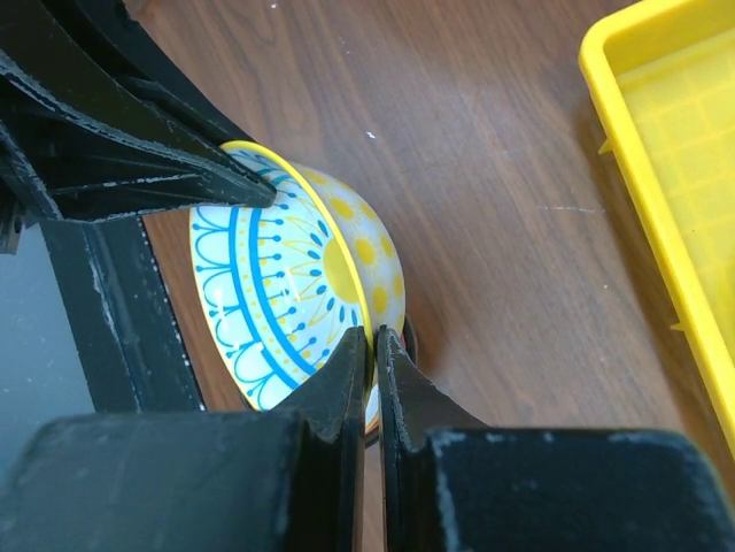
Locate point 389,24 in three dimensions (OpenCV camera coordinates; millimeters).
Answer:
(11, -206, 358)

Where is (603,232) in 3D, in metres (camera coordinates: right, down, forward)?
(0.157, -0.035, 0.310)

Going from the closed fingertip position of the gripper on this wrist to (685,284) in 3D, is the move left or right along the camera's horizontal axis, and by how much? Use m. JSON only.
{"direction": "right", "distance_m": 0.168}

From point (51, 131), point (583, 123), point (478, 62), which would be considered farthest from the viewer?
point (478, 62)

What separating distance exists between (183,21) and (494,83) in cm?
29.4

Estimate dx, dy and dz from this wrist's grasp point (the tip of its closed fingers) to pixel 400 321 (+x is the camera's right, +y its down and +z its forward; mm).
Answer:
(10, -4, 13)

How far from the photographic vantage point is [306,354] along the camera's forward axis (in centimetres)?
21.5

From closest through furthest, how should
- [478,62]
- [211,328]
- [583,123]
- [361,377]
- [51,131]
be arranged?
[361,377] → [51,131] → [211,328] → [583,123] → [478,62]

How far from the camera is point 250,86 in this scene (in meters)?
0.39

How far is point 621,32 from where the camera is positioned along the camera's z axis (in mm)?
256

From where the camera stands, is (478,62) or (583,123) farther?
(478,62)

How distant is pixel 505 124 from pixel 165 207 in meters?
0.25

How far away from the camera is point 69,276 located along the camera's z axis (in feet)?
1.42

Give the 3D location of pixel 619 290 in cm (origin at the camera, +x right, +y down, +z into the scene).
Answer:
(16.6, 0.5, 30.7)

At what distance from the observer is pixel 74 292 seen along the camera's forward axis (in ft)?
1.42

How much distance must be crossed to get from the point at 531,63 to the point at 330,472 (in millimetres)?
352

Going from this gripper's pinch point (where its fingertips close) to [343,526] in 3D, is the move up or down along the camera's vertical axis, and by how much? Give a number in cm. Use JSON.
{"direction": "down", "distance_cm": 1.8}

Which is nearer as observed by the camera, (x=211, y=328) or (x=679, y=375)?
(x=211, y=328)

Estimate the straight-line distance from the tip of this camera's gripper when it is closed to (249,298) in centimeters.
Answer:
9.3

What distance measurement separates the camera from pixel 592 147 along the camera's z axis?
1.030ft

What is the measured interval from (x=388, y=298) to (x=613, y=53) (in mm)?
238

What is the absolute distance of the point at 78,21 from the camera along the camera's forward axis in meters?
0.12

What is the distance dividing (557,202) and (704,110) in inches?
4.20

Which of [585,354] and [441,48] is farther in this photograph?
[441,48]

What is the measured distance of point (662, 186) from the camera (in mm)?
297

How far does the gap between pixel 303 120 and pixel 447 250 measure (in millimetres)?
163

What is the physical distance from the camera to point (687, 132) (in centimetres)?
29.5
